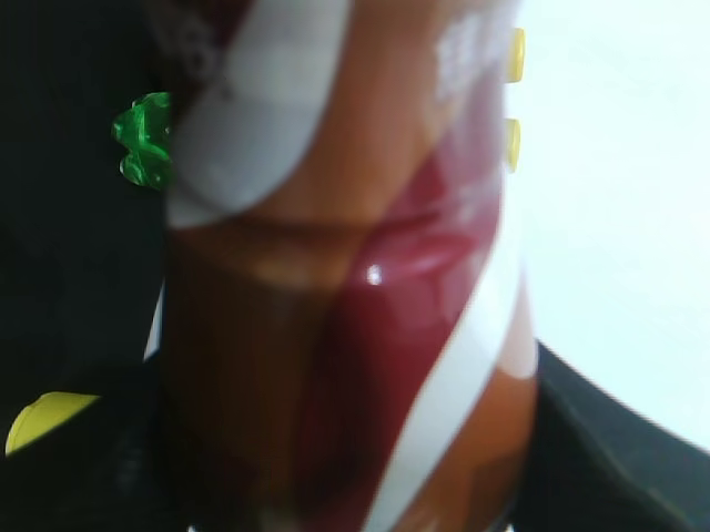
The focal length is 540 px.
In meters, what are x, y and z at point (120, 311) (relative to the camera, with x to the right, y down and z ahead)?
(-0.165, 0.046, 0.381)

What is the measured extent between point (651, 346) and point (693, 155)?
12.4cm

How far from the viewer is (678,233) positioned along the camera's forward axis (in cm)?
35.1

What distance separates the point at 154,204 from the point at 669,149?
350 millimetres

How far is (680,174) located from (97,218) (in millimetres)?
376

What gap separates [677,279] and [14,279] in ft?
1.32

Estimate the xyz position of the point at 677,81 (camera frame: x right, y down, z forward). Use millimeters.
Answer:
(204, -105, 350)

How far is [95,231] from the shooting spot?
355 millimetres

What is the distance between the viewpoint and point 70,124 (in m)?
0.34

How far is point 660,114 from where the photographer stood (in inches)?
13.82

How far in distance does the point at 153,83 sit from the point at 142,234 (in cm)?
10.9

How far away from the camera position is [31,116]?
31.7 centimetres

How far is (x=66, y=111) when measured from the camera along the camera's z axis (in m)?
0.34

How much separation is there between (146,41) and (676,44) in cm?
35.9

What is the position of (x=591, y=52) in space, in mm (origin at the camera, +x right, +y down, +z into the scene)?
(152, -126, 357)

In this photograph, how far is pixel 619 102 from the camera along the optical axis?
1.162 feet

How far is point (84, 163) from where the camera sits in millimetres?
347

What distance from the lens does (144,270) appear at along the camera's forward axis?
1.293 ft
